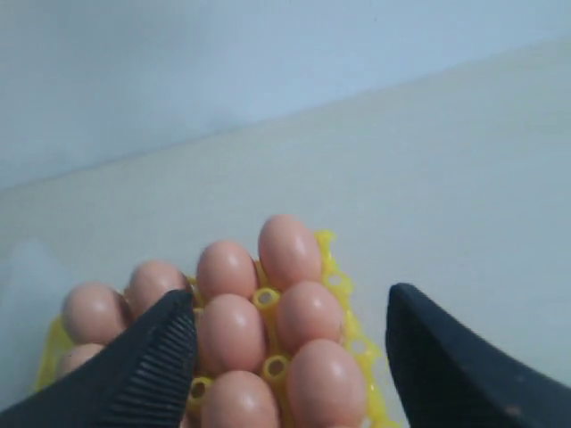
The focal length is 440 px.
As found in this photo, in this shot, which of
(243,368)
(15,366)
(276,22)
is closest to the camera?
(243,368)

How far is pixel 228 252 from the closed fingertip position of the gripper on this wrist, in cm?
17.4

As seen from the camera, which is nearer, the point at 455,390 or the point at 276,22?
the point at 455,390

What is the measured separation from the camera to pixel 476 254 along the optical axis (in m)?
0.328

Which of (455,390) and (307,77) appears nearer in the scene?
(455,390)

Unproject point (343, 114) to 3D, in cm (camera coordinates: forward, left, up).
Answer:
(48.8, -6.5, 9.2)

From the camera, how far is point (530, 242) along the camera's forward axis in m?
0.324

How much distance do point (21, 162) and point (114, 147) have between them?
11.4 cm

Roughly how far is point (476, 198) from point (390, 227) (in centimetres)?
7.5

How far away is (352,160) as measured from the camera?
0.433 m

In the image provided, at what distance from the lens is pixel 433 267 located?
0.329 meters

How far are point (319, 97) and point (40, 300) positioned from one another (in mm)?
341

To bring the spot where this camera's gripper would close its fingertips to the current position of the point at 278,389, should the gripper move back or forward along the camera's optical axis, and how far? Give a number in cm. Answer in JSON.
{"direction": "forward", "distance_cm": 12.3}

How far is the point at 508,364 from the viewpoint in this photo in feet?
0.256

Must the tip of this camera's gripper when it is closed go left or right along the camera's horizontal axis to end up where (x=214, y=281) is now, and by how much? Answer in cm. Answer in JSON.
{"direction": "left", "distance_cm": 4.7}

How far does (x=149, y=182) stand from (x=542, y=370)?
0.398 metres

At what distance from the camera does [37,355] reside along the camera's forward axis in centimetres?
32.8

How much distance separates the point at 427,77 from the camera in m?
0.496

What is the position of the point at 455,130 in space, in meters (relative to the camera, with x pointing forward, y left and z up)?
(0.426, -0.165, 0.064)

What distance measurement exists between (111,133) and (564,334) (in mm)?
472

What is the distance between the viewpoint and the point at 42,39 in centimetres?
43.0

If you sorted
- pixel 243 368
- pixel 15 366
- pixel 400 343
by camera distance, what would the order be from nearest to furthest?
pixel 400 343 → pixel 243 368 → pixel 15 366

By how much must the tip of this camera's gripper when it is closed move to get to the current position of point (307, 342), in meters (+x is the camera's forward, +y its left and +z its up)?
(0.122, -0.011, -0.046)

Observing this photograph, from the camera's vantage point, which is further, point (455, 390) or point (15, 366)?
point (15, 366)

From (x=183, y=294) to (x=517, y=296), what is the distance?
265 mm

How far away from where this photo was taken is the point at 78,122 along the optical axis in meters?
0.501

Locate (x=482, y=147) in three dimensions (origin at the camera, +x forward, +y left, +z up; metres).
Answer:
(0.402, -0.179, 0.045)
